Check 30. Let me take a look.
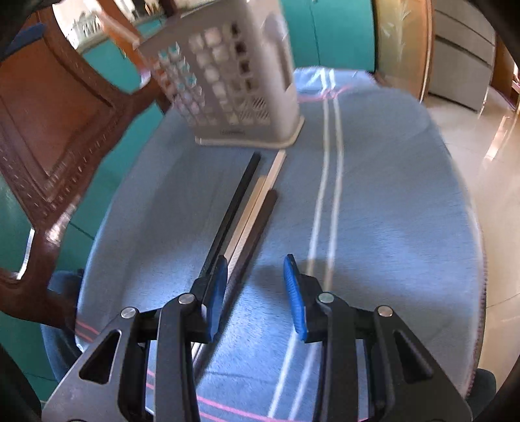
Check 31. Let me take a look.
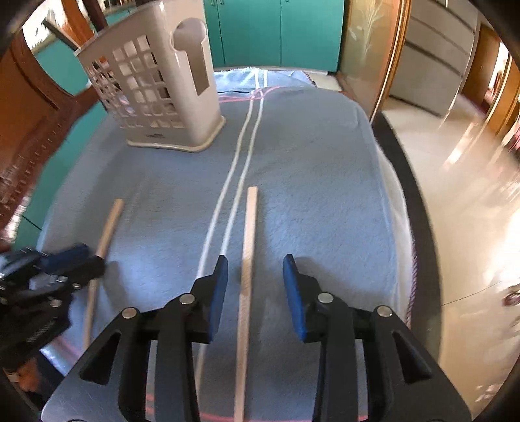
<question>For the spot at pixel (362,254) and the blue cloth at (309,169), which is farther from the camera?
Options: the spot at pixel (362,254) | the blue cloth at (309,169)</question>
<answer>the blue cloth at (309,169)</answer>
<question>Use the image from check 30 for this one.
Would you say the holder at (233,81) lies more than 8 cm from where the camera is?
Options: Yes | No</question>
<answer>Yes</answer>
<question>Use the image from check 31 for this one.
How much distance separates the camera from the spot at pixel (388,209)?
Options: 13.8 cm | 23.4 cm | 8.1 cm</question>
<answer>13.8 cm</answer>
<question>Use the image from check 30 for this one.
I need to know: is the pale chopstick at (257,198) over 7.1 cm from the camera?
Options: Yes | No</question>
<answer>Yes</answer>
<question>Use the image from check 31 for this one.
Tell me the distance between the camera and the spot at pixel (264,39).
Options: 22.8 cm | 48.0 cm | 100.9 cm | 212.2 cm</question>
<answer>100.9 cm</answer>
